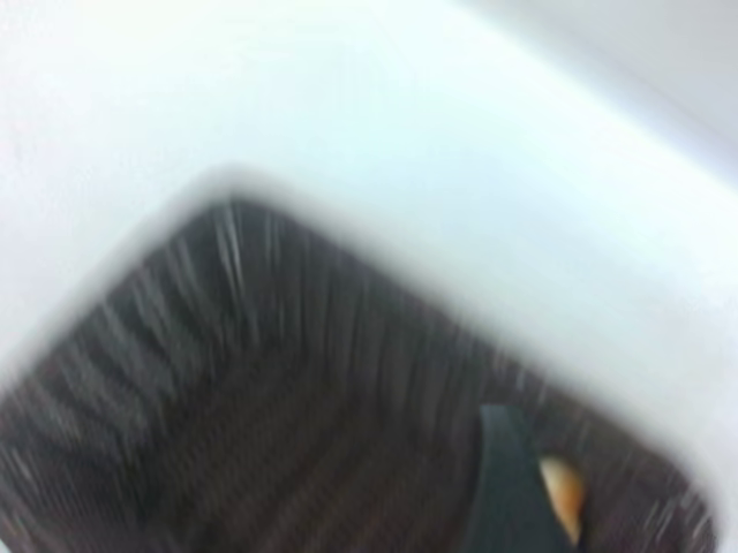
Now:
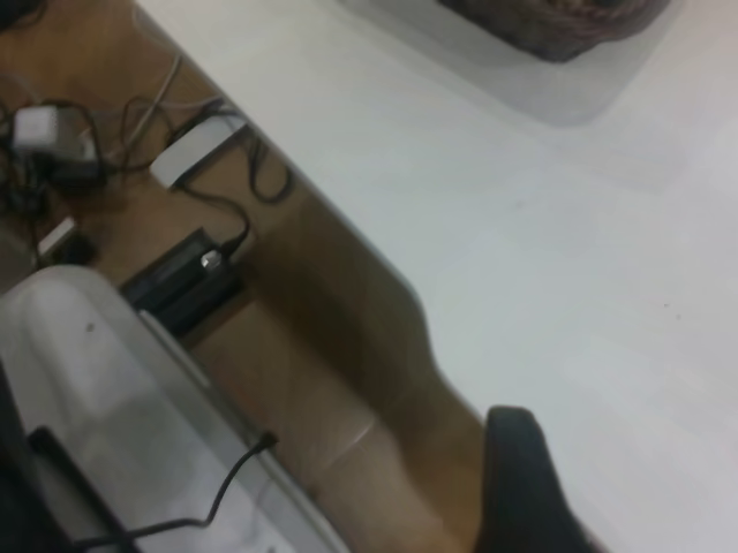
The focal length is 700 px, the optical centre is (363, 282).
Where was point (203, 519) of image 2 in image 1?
out of view
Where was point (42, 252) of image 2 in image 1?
out of view
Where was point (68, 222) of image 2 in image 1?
out of view
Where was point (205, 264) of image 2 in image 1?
out of view
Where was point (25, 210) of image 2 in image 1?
out of view
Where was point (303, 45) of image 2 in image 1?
out of view
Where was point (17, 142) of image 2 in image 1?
out of view
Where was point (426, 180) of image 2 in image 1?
out of view
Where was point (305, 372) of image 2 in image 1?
out of view
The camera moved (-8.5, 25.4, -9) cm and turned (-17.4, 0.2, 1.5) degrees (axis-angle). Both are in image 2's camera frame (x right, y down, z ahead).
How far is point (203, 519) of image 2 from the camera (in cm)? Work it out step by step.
Same point in image 1: out of view, so can't triangulate
Depth by eye ≈ 69.5 cm
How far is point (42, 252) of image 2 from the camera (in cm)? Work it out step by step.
Same point in image 1: out of view, so can't triangulate
Depth by eye ≈ 130.5 cm
